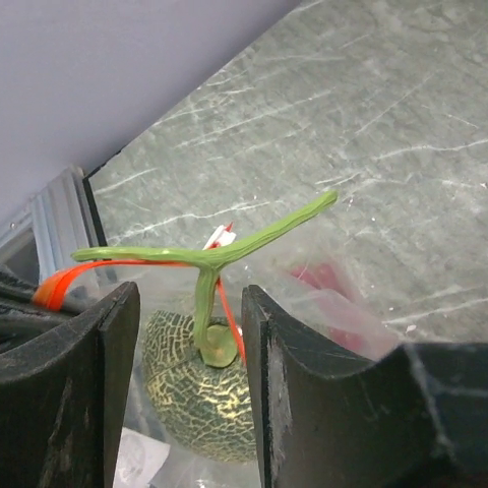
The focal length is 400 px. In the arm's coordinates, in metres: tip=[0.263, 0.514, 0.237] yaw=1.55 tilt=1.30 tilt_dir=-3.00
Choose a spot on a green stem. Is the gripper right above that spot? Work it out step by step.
Green stem: pixel (210, 261)
Where the gripper would land: (342, 347)
Offset right in the picture ≈ 0.000 m
Offset up in the picture ≈ 0.013 m
Picture right, in the arm's axes = (cos(yaw), sin(yaw)) = (cos(1.55), sin(1.55)) = (0.021, 1.000)
Picture up, in the arm's axes = (-sin(yaw), cos(yaw)) = (-1.000, 0.021)
Move = offset right * picture right + offset up * picture up = 0.000 * (0.021, 1.000) + 0.013 * (-1.000, 0.021) = (-0.013, 0.000) m
Target = tip + move = (0.263, 0.514) + (-0.013, 0.000) = (0.250, 0.514) m
Distance to move = sqrt((-0.013)^2 + 0.000^2) = 0.013 m
Lined up (within 0.02 m)? 0.013 < 0.02, so yes
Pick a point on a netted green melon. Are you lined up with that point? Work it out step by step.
Netted green melon: pixel (201, 402)
Where the gripper would land: (342, 347)
Offset right in the picture ≈ -0.038 m
Offset up in the picture ≈ -0.041 m
Picture right, in the arm's axes = (cos(yaw), sin(yaw)) = (cos(1.55), sin(1.55)) = (0.021, 1.000)
Picture up, in the arm's axes = (-sin(yaw), cos(yaw)) = (-1.000, 0.021)
Move = offset right * picture right + offset up * picture up = -0.038 * (0.021, 1.000) + (-0.041) * (-1.000, 0.021) = (0.040, -0.039) m
Target = tip + move = (0.263, 0.514) + (0.040, -0.039) = (0.303, 0.475) m
Distance to move = sqrt(0.040^2 + (-0.039)^2) = 0.056 m
Lined up (within 0.02 m)? 0.056 >= 0.02, so no
